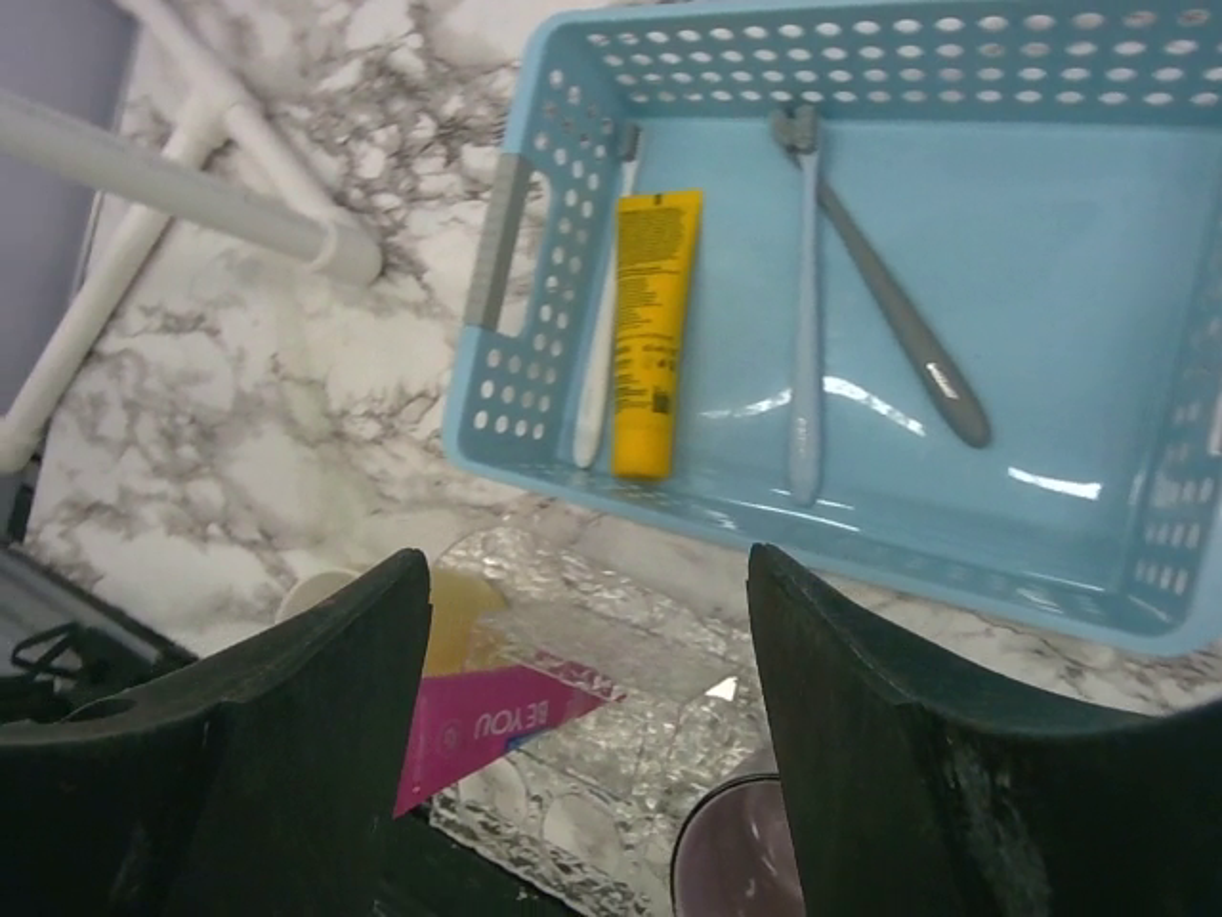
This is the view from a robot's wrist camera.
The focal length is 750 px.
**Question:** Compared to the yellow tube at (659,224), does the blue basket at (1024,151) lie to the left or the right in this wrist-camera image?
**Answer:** right

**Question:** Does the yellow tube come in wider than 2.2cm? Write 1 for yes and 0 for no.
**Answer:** 1

